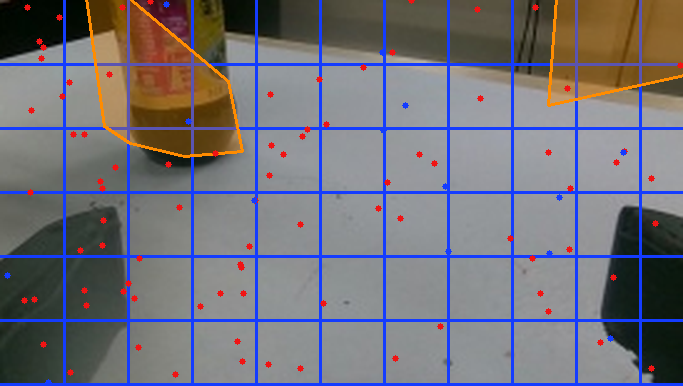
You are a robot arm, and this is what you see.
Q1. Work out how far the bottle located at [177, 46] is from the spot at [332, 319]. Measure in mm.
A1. 167

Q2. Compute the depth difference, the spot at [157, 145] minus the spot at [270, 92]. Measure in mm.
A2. -136

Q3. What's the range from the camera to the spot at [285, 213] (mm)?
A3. 274

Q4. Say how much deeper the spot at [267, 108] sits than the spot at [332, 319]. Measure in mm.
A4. 204

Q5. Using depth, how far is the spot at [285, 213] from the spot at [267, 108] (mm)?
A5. 157

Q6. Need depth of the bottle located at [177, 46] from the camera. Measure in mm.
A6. 279

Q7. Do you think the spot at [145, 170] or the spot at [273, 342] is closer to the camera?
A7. spot at [273, 342]

